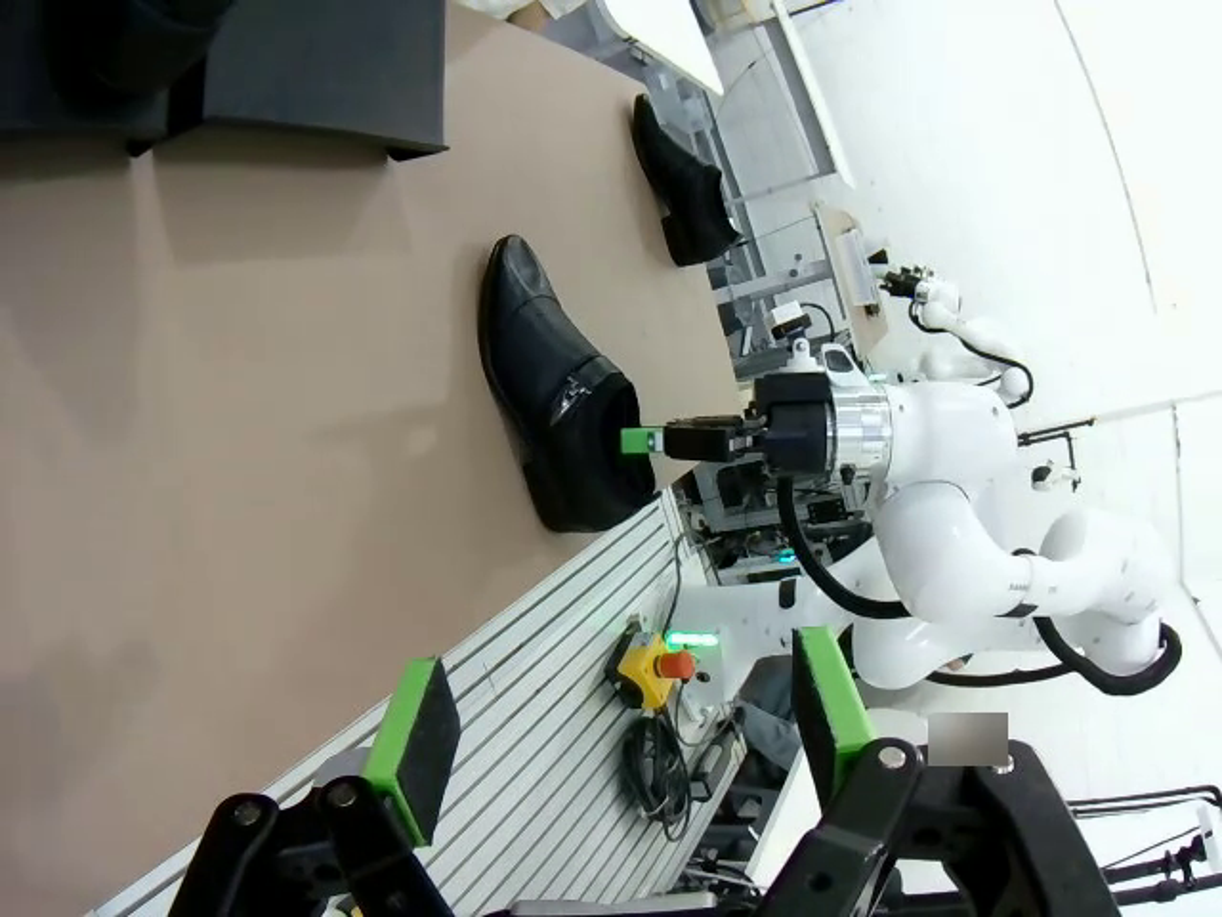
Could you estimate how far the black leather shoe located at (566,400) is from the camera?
56.3 centimeters
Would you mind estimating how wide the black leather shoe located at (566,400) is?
10.0 centimeters
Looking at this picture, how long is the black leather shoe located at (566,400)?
27.1 centimeters
